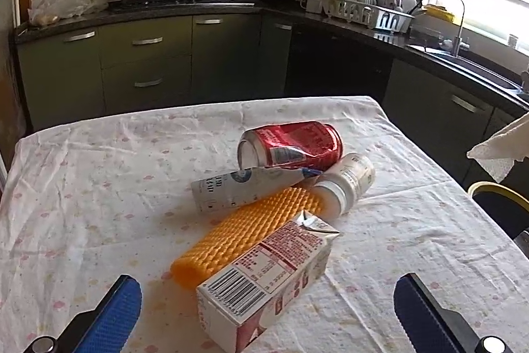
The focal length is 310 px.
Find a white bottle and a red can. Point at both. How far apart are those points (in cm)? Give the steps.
White bottle: at (349, 178), depth ≈ 30.3 cm
Red can: at (313, 143), depth ≈ 34.1 cm
Offset in the image plane ≈ 5.0 cm
Depth offset = 34.1 − 30.3 = 3.8 cm
Total distance = √(offset in the image plane² + depth offset²) = √(5.0² + 3.8²) = 6.3 cm
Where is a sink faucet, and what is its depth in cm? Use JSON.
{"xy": [457, 43], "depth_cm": 104.3}
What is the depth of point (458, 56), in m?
1.092
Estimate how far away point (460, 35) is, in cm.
102.5
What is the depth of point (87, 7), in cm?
126.8
